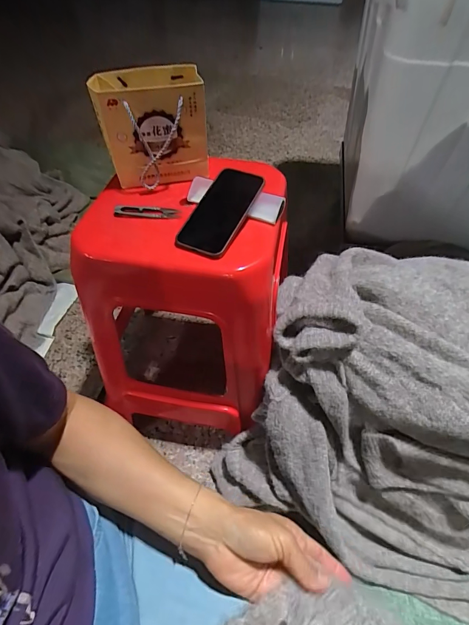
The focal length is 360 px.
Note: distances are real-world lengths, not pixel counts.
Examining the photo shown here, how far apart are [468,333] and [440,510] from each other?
0.31m

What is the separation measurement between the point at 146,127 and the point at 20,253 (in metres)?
0.74

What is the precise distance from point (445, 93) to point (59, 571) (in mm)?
866

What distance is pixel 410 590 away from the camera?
2.083 feet

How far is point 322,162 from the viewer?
58.38 inches

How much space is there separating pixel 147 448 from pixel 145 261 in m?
0.24

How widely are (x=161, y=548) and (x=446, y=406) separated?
1.372 feet

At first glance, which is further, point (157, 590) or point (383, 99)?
point (383, 99)

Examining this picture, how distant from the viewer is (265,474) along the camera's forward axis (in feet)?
2.25

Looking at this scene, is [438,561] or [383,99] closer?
[438,561]

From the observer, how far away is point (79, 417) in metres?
0.37

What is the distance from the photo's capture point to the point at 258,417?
684mm

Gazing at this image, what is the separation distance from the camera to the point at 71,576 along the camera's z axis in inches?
11.95

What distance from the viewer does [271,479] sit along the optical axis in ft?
2.22

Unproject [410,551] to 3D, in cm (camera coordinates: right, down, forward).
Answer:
(31.3, 42.5, 63.8)

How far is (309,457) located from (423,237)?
63.7cm

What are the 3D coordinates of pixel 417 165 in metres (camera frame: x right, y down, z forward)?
(0.390, -0.315, 0.769)

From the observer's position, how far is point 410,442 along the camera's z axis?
55.9 cm

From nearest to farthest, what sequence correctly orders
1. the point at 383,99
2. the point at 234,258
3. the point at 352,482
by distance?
the point at 234,258 → the point at 352,482 → the point at 383,99

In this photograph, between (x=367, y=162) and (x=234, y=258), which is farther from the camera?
(x=367, y=162)

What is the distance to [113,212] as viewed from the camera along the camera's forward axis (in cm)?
54.5

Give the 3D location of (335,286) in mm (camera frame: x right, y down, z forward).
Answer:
(166, -43, 589)

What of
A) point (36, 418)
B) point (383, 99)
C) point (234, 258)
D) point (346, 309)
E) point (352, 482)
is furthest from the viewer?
point (383, 99)
